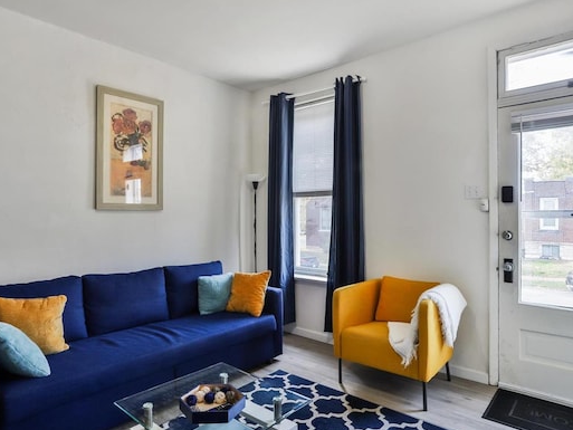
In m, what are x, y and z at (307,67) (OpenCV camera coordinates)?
(0.21, -1.48, 3.75)

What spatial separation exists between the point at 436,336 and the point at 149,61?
3345mm

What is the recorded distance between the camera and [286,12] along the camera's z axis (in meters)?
2.73

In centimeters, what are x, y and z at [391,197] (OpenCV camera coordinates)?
(94, -16, 335)

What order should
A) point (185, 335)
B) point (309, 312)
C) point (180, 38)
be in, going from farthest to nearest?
point (309, 312) → point (180, 38) → point (185, 335)

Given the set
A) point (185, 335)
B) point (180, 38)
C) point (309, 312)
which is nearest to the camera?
point (185, 335)

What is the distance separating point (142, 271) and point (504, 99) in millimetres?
3143

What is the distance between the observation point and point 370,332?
271cm

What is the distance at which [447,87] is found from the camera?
307 centimetres

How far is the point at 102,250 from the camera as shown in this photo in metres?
3.15

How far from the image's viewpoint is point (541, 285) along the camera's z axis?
2.65 m

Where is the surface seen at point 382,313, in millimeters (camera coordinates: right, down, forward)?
(780, 800, 3041)

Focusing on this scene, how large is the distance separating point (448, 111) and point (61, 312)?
10.6ft

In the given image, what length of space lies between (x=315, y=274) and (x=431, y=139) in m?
1.77

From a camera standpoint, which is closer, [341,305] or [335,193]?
[341,305]

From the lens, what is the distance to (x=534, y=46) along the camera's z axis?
106 inches

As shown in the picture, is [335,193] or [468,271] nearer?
[468,271]

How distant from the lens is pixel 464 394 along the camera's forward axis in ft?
8.72

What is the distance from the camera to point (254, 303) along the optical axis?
3.22 m

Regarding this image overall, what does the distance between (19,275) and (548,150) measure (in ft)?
12.7

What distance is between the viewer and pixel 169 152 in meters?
3.64

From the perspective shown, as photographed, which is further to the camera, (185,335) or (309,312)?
(309,312)

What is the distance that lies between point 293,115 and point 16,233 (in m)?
2.73
